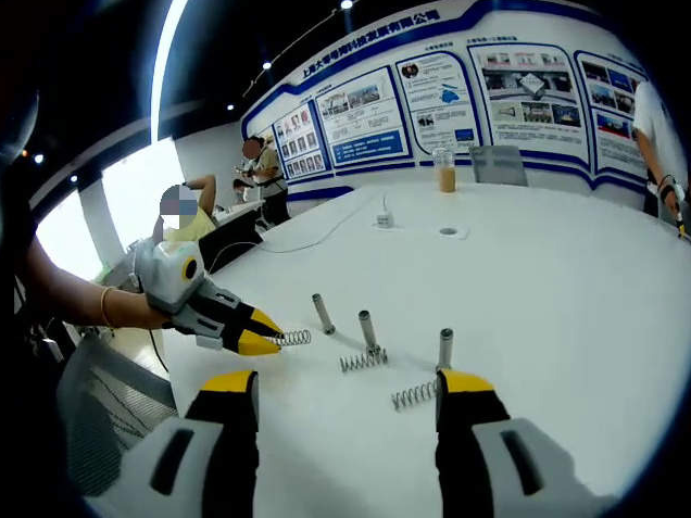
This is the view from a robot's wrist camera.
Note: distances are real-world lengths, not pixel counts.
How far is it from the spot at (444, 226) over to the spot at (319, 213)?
544 millimeters

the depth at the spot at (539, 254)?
307 millimeters

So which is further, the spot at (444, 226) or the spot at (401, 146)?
the spot at (401, 146)

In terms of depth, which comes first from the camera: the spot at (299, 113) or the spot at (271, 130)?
the spot at (299, 113)

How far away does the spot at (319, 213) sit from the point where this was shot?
919 millimeters

